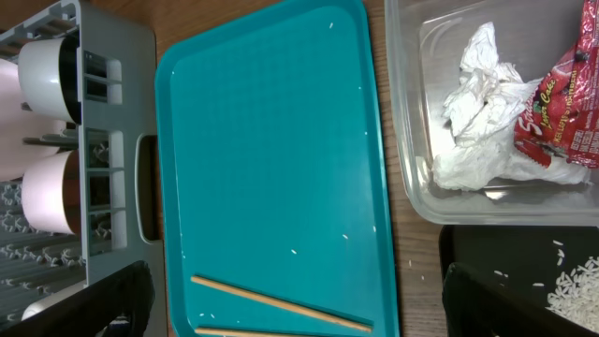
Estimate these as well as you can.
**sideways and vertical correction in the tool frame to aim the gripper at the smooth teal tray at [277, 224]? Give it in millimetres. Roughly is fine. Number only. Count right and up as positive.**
[-24, -135]

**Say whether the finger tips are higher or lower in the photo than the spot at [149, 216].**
lower

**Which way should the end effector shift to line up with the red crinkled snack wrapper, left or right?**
right

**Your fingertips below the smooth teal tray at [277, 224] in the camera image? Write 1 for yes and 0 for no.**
1

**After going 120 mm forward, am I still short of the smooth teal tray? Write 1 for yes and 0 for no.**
1

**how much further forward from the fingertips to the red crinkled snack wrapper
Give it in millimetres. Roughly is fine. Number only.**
124

